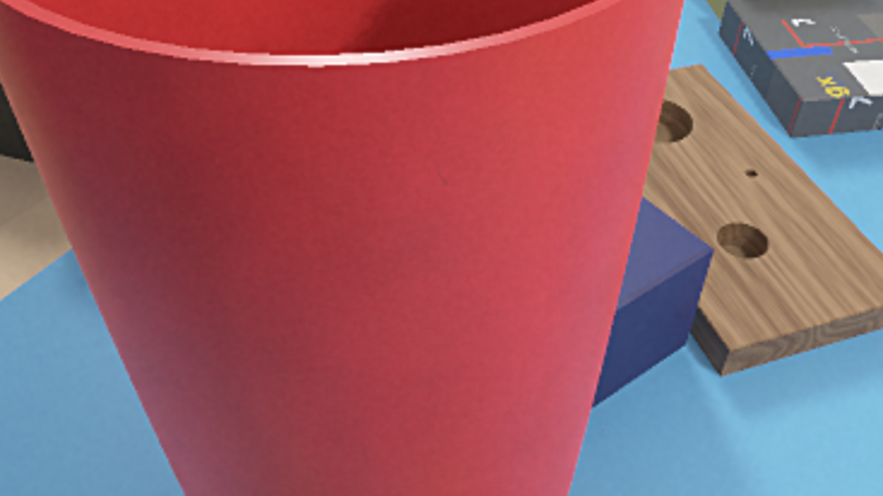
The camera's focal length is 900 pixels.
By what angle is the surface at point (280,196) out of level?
Approximately 90°

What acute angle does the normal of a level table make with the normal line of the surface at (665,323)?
Approximately 90°

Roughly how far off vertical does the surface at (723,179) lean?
Approximately 90°

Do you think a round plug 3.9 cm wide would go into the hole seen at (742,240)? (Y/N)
N

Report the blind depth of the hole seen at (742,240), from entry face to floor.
Approximately 1.2 cm

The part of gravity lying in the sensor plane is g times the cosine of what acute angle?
Approximately 44°

